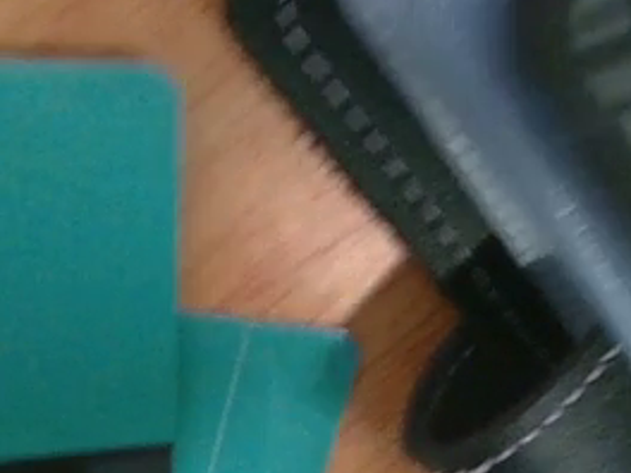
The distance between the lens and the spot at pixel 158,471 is 4 in.
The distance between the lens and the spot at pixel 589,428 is 3 in.
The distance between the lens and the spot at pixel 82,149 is 3 in.
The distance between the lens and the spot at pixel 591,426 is 3 in.
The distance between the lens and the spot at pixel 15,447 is 3 in.
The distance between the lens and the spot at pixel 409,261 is 4 in.
